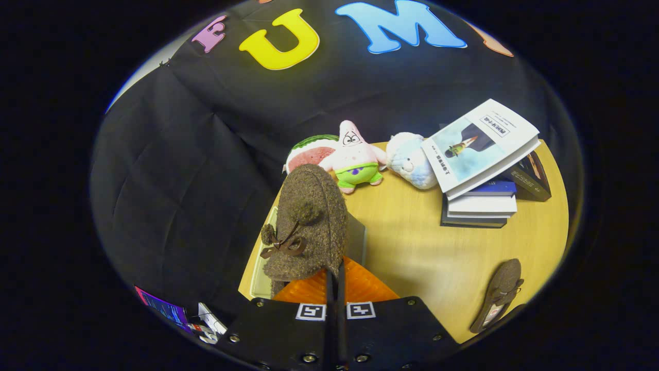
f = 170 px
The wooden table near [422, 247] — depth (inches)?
13.1 inches

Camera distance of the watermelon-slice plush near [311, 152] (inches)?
23.2 inches

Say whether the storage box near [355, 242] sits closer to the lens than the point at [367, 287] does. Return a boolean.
False

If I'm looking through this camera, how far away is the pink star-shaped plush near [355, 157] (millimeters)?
461 millimeters

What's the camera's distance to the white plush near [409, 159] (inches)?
14.9 inches

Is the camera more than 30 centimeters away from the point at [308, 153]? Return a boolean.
True

